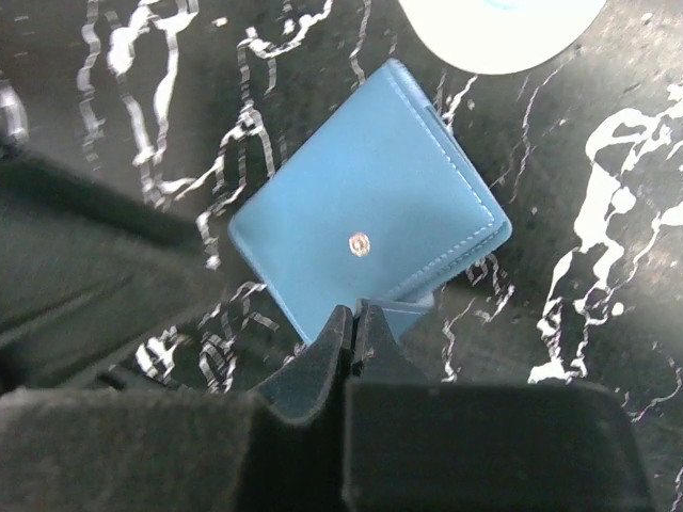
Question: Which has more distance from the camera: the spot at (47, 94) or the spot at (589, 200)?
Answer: The spot at (47, 94)

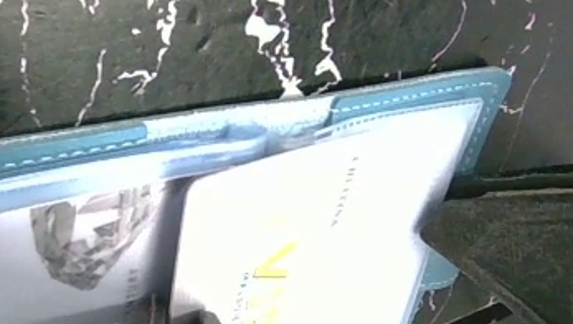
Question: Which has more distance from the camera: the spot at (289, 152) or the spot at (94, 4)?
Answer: The spot at (289, 152)

